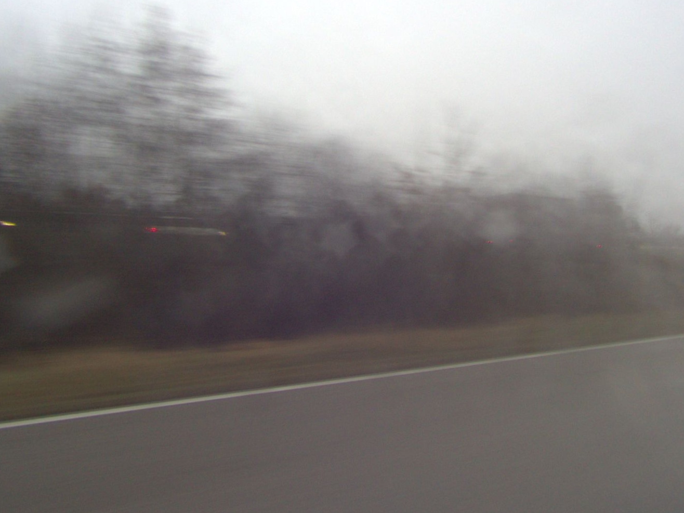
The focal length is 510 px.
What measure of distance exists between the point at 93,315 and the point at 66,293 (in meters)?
0.63

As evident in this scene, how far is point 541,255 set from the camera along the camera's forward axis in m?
15.7

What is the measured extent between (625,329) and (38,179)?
10979 millimetres

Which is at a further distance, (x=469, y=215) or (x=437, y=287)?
(x=469, y=215)

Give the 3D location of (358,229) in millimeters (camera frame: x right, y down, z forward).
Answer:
(403, -634, 12614)

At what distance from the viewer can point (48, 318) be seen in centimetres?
878

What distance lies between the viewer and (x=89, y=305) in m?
8.89

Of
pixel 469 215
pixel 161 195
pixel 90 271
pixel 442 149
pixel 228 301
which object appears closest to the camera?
pixel 90 271

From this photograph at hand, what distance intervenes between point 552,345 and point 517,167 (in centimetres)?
846

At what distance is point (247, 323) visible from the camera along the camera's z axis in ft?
33.1

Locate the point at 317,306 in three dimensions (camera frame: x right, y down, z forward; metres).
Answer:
(-0.53, 1.04, 11.04)

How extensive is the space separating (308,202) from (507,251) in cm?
578

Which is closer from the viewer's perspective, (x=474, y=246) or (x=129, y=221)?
(x=129, y=221)

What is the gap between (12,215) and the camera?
28.6 feet

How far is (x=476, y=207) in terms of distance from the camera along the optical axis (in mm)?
14838

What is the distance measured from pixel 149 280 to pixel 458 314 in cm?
751

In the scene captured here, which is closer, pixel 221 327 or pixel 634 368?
pixel 634 368

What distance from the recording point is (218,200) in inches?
383

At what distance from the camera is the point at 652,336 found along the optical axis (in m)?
9.57

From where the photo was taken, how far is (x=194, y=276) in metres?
9.75

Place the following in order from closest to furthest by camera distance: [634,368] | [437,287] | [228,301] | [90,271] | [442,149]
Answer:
[634,368] < [90,271] < [228,301] < [437,287] < [442,149]

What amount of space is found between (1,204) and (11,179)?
0.43m

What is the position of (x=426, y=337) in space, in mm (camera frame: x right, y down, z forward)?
(1420, 1295, 8561)
